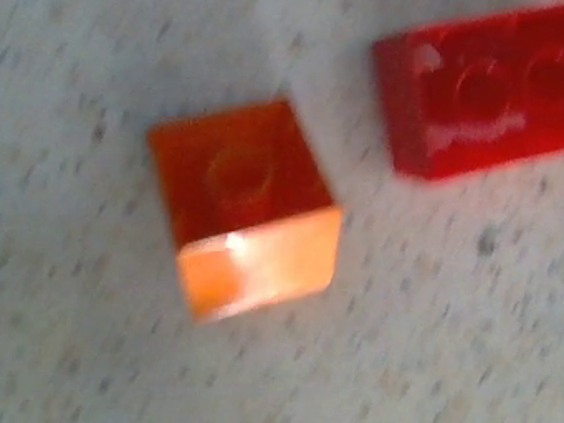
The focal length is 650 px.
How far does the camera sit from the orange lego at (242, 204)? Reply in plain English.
Looking through the camera, the orange lego at (242, 204) is about 12.1 centimetres away.
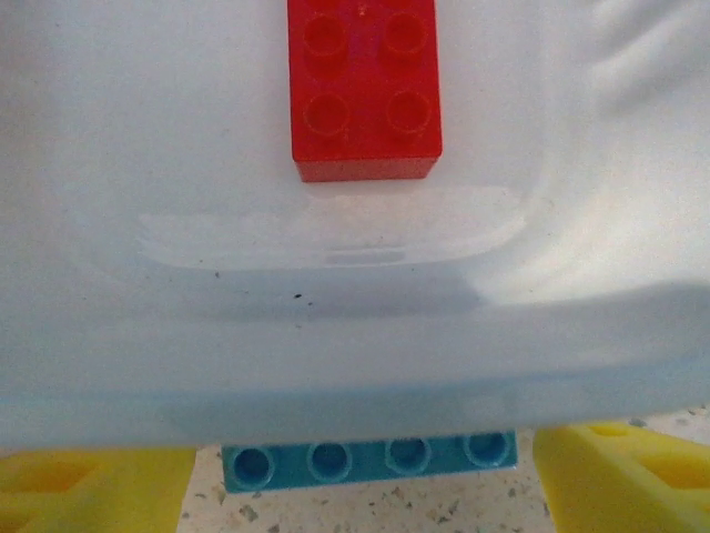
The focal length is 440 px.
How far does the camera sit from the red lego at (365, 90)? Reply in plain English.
Looking through the camera, the red lego at (365, 90) is about 9.2 centimetres away.
